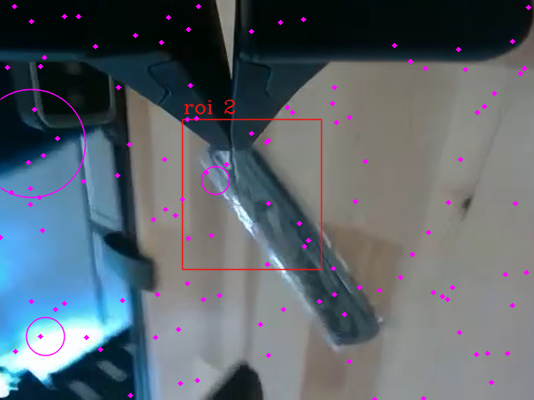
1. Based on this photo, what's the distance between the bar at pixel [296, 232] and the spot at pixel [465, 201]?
0.077 m.
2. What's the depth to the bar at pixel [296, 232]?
0.181 m.
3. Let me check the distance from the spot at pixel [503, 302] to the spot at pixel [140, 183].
0.209 m.
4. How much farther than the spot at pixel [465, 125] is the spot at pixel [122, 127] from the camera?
0.095 m.
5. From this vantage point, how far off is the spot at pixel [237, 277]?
0.215 m.
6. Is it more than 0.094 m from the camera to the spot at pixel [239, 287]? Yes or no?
Yes.
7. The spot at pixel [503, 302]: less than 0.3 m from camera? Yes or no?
Yes.
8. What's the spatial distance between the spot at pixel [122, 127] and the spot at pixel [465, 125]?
0.187 m.
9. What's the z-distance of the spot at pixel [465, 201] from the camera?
0.135 m.
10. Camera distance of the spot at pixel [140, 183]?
0.241 m.
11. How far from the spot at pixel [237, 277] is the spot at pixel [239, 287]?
0.007 m.
